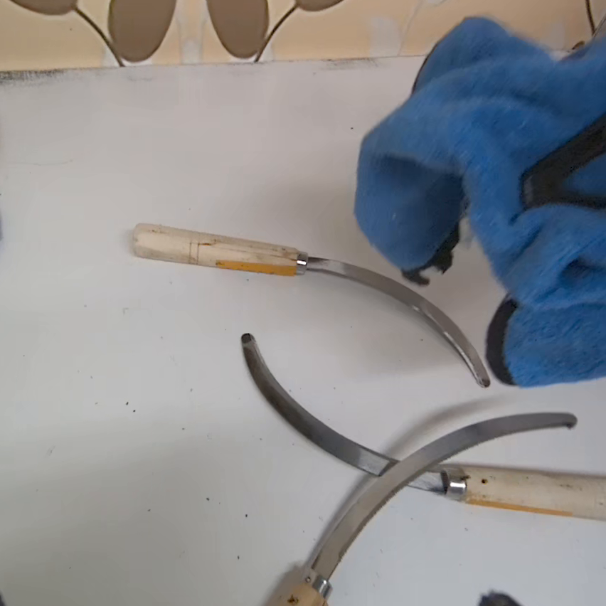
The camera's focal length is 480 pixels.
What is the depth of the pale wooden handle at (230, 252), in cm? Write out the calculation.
Physical span ≈ 12.8 cm
Edge pixels: (132, 238), (297, 263)
Span in the image = √((297 − 132)² + (263 − 238)²) = 167 px
Distance from the camera = focal length × physical span / span in the image = 480 × 12.8 / 167 = 36.8 cm
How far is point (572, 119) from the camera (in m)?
0.186
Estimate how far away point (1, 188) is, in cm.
40.2
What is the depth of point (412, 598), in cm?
26.7
